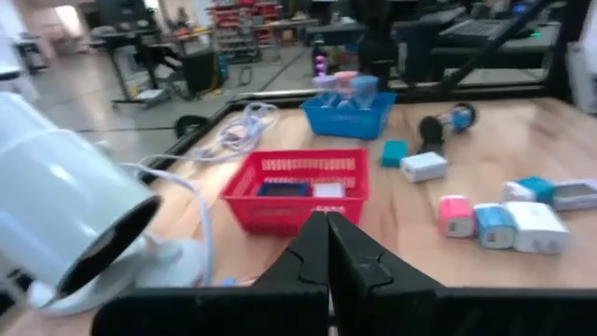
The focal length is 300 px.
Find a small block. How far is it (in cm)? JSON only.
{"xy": [395, 150], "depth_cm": 45.2}
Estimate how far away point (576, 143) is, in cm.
44.6
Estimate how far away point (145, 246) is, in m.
0.320
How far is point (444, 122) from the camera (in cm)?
49.4
